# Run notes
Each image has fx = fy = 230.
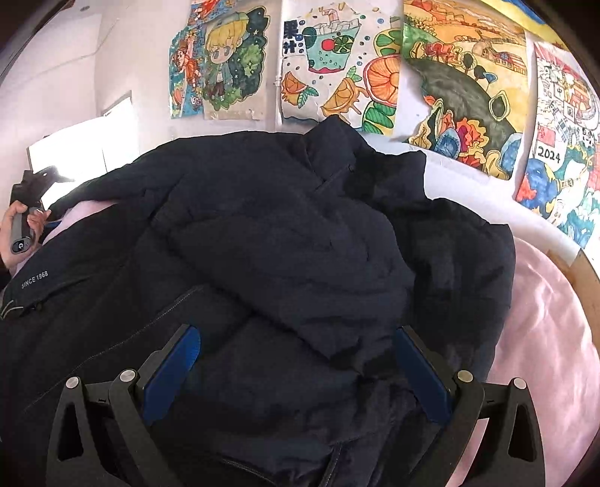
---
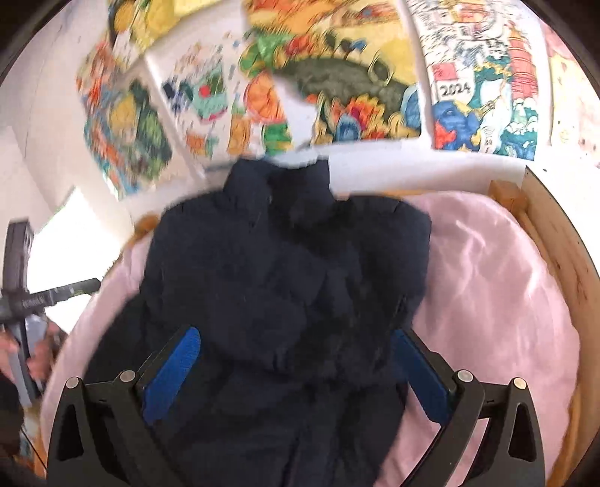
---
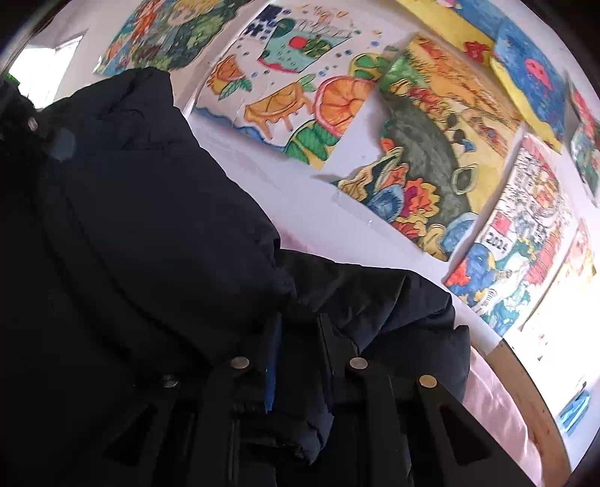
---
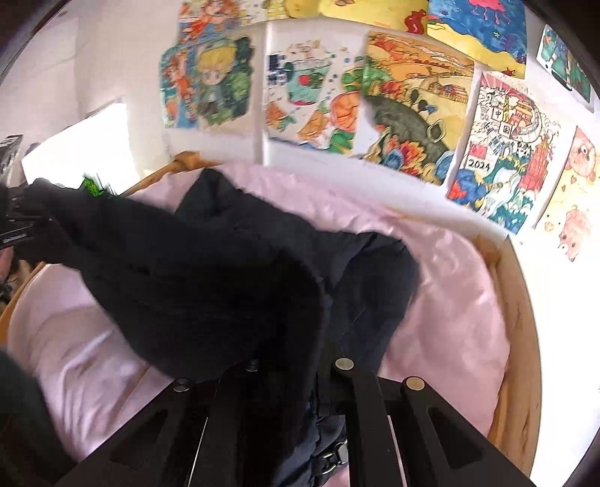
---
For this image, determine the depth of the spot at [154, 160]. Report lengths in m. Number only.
0.891
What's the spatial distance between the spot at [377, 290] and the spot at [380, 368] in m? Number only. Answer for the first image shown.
0.070
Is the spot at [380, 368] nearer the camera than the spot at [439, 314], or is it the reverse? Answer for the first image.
spot at [380, 368]
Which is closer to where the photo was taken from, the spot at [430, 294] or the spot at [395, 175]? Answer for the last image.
spot at [430, 294]
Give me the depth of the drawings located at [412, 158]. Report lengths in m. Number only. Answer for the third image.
0.283
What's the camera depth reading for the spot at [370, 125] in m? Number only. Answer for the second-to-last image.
0.280
